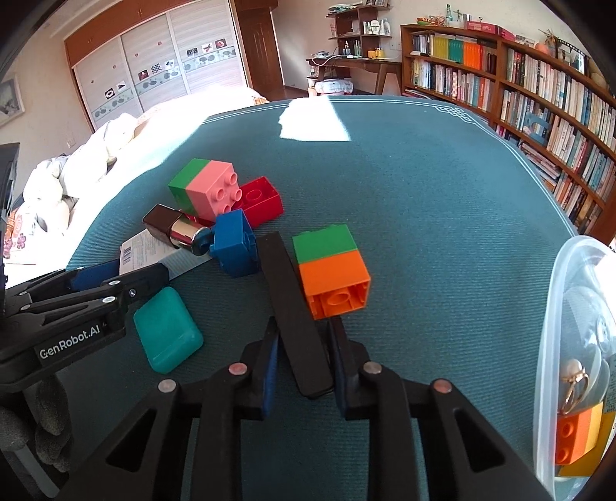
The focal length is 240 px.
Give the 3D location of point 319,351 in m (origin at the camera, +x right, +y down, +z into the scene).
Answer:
(0.007, 0.038, 0.096)

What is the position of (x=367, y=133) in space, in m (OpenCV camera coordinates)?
(0.081, -0.166, 0.261)

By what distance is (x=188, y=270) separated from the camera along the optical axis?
6.33 inches

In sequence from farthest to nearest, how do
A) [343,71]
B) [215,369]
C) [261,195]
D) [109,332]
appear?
[343,71] → [261,195] → [215,369] → [109,332]

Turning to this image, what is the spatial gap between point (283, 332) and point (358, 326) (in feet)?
0.143

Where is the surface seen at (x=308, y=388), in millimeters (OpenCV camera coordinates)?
(2, 51, 88)

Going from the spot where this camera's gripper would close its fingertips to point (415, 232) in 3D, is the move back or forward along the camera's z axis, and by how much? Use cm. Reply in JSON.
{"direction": "forward", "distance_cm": 2.6}

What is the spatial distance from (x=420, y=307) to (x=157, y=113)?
1.342 metres

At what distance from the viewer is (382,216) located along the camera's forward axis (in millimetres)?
168

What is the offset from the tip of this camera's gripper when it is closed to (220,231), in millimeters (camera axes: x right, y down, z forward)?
(-50, -56, 4)

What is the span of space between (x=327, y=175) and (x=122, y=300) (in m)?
0.191

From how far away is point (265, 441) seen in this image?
0.303 feet

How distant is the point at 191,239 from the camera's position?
5.02 inches

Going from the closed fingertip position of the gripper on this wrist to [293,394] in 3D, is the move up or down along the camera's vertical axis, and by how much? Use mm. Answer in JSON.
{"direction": "down", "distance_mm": 29}

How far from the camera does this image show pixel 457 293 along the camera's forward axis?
0.123 m

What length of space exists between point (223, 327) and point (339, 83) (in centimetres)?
274.6

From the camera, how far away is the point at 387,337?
0.117m

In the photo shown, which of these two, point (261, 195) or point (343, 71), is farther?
point (343, 71)

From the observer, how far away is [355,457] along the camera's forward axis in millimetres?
82

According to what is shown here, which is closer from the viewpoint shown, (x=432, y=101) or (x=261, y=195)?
(x=261, y=195)

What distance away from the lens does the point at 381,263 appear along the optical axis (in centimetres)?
14.4

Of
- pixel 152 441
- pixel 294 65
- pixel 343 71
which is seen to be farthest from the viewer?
pixel 294 65

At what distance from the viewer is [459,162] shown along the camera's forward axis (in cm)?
20.7

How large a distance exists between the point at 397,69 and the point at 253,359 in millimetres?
2004

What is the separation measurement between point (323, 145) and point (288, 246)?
155 millimetres

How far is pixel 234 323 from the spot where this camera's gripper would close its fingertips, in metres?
0.042
